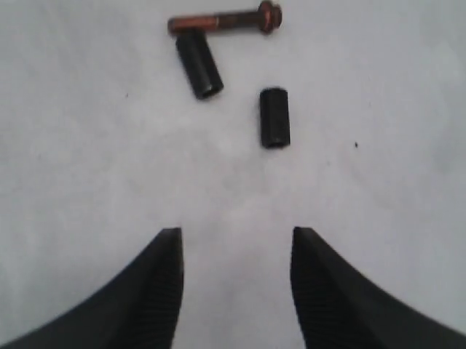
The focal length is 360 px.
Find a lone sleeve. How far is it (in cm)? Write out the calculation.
Location: (276, 118)
Opposite edges: (273, 87), (275, 147)
Size in the image = sqrt((275 - 273)^2 + (147 - 87)^2) = 60 px
Real size ≈ 3.8 cm
Depth = focal length * real size / size in the image = 360 * 3.8 / 60 = 22.8 cm
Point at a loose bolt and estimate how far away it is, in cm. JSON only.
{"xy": [226, 19], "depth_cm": 22.3}
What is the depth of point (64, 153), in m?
0.182
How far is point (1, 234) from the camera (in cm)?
16.4
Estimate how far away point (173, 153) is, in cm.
20.5
